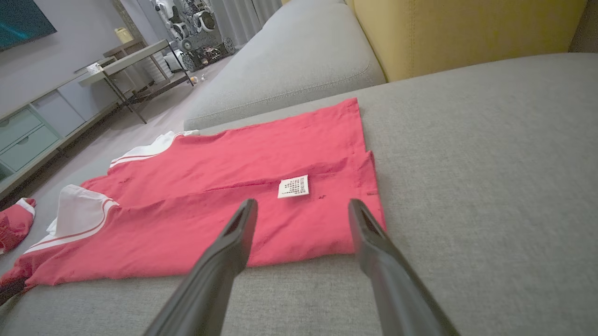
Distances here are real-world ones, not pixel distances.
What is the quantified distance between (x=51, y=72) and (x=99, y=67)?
87.1cm

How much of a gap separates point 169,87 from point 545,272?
2.770 m

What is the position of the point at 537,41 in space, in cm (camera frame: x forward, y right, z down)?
(37.7, 41.9, -25.5)

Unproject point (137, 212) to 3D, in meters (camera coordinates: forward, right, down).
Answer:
(0.247, -0.176, 0.028)

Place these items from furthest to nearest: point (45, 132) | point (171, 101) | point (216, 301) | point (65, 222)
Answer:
point (171, 101)
point (45, 132)
point (65, 222)
point (216, 301)

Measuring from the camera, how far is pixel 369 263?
0.083m

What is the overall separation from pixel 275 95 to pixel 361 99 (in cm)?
28.9

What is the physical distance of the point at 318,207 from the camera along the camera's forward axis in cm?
18.5

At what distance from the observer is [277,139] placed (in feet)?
0.978

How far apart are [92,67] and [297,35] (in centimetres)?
178.6

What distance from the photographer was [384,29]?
50.6cm

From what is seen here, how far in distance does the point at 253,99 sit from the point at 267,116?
19.8 cm

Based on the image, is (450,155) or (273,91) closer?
(450,155)

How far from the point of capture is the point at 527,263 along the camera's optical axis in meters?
0.130

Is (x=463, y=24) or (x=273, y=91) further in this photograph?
(x=273, y=91)

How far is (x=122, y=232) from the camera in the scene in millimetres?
244

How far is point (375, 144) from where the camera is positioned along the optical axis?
0.238 m

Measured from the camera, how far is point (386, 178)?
0.202 metres

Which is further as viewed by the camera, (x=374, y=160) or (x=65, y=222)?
(x=65, y=222)

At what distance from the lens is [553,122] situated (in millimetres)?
196

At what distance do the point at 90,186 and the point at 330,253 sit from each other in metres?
0.404

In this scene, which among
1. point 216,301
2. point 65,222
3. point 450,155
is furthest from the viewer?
point 65,222

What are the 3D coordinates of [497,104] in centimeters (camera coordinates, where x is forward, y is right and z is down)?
(23.4, 20.8, -8.6)
